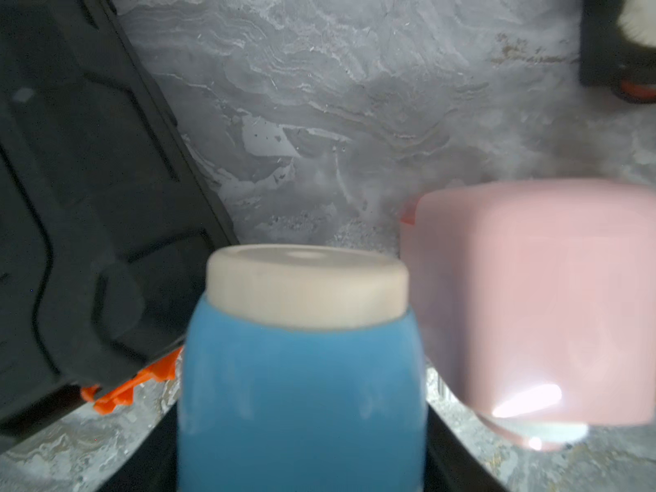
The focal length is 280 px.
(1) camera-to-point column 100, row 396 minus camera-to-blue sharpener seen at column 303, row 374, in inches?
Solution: 2.6 in
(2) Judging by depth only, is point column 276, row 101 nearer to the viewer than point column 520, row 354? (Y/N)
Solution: N
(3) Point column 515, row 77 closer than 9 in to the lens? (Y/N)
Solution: Y
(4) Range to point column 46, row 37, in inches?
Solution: 3.0 in
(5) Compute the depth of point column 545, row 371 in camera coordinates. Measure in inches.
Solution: 3.3 in
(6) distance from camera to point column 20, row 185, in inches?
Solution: 3.0 in
